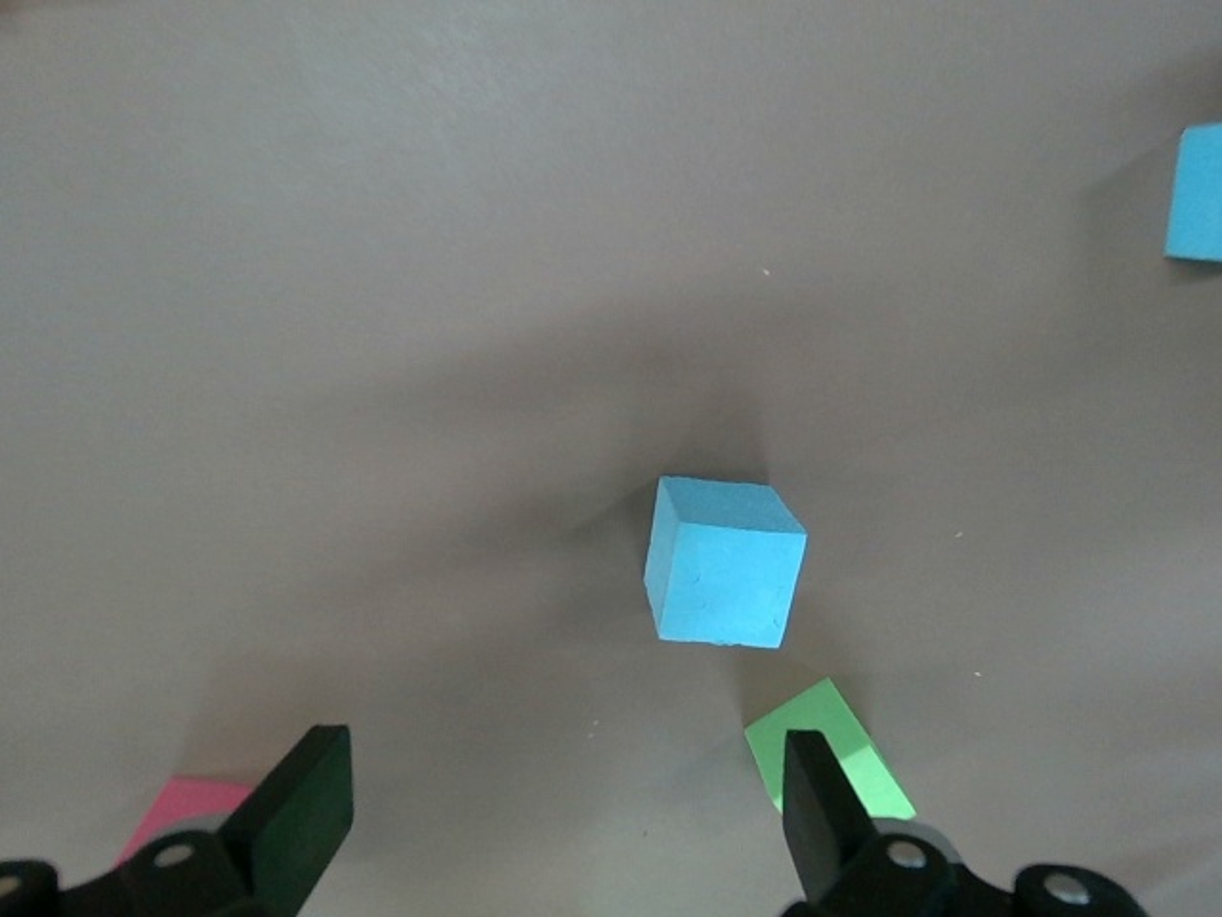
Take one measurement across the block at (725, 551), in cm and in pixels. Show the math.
Physical size ≈ 7.9 cm
Edges: (717, 642), (732, 484)
Apparent size = √((732 − 717)² + (642 − 484)²) = 159 px
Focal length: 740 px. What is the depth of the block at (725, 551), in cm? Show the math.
Distance from the camera = focal length × physical size / apparent size = 740 × 7.9 / 159 = 36.8 cm
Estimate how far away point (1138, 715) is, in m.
0.475
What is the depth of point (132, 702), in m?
0.389
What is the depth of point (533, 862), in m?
0.459
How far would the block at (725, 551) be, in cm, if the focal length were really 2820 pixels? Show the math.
Distance from the camera = focal length × physical size / apparent size = 2820 × 7.9 / 159 = 140.1 cm
